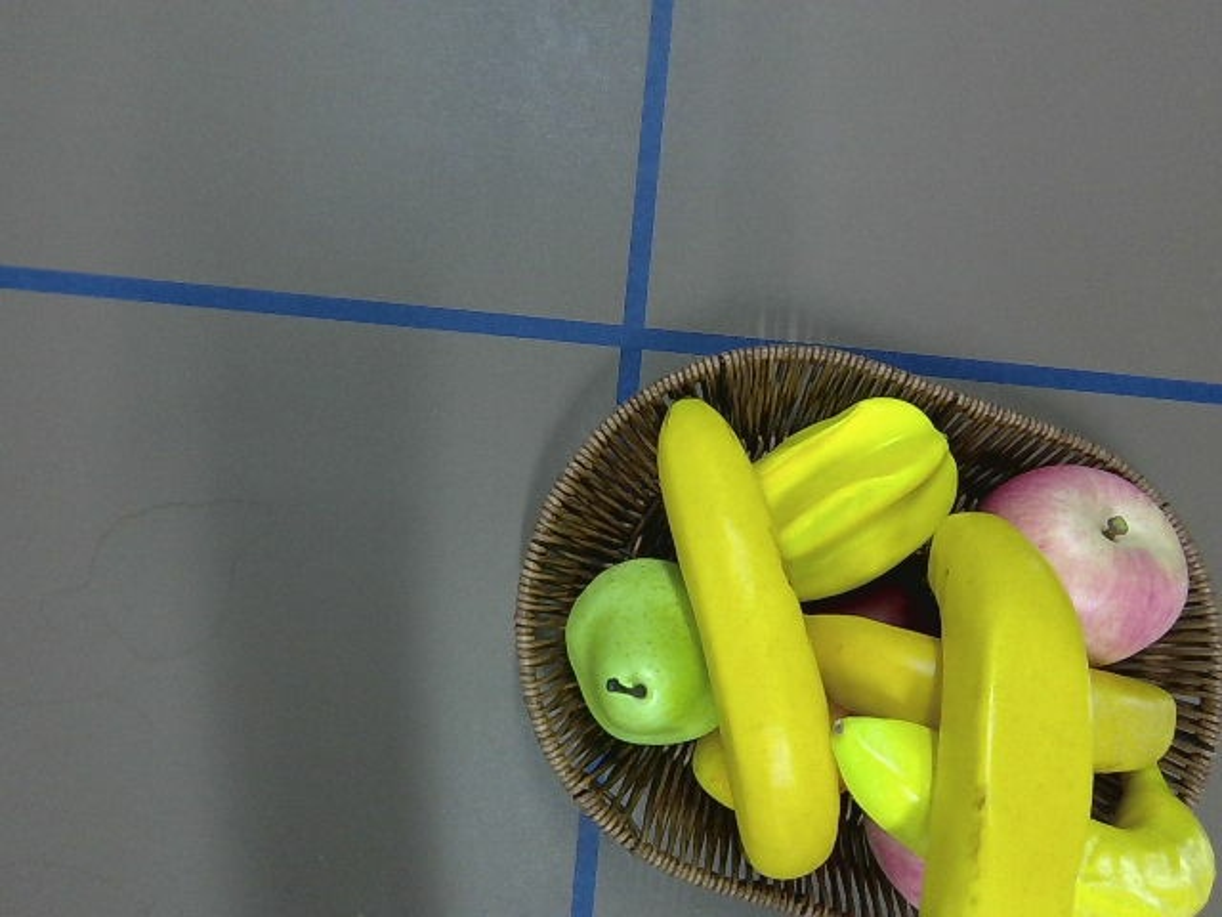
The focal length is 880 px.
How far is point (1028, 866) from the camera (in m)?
0.249
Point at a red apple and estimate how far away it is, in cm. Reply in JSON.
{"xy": [1110, 564], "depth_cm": 33.2}
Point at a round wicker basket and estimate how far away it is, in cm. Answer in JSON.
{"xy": [575, 556], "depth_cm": 37.9}
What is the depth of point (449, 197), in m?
0.401
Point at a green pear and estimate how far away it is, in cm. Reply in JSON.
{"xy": [642, 650], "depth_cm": 31.3}
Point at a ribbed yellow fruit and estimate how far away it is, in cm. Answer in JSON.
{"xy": [858, 490], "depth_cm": 33.3}
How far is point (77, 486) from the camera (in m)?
0.386
